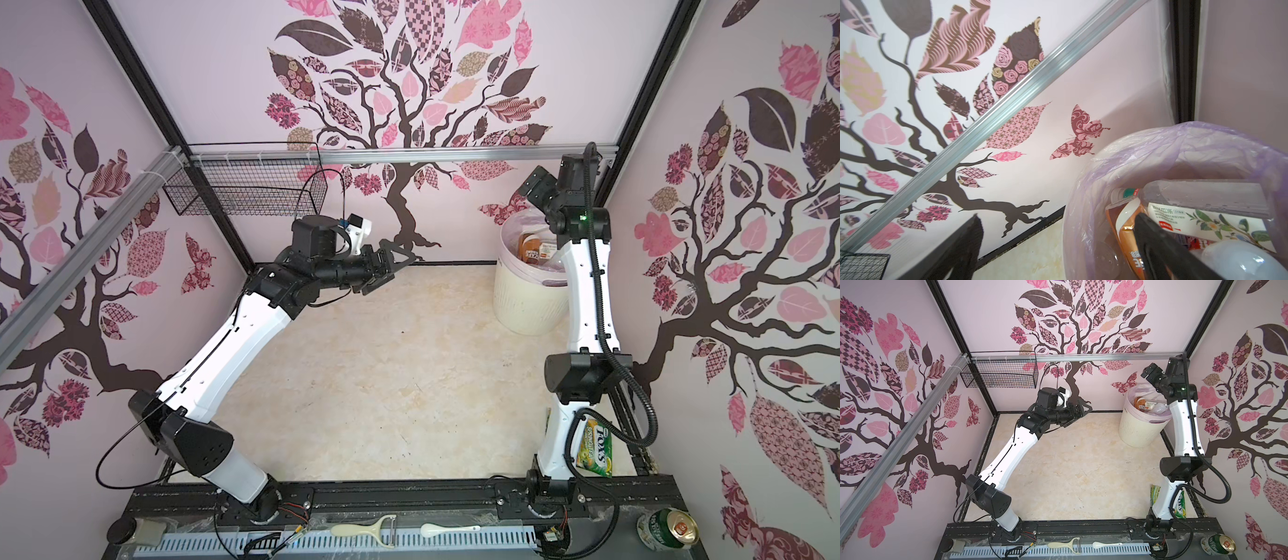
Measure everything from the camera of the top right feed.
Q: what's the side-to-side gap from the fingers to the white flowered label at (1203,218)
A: Right by 175 mm.
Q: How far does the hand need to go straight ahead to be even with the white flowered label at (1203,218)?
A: 60 mm.
